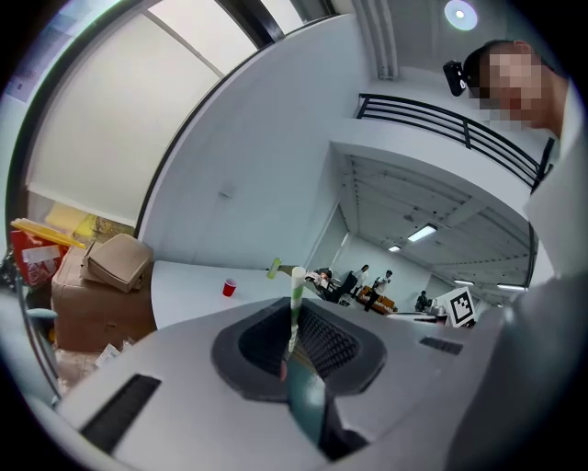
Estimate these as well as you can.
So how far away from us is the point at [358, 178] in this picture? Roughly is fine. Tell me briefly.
About 248 centimetres.
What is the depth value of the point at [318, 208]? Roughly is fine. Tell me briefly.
Looks like 201 centimetres.
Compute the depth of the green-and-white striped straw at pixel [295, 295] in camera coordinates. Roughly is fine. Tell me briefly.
Roughly 9 centimetres from the viewpoint.
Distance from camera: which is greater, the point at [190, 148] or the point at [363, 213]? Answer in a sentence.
I think the point at [363, 213].
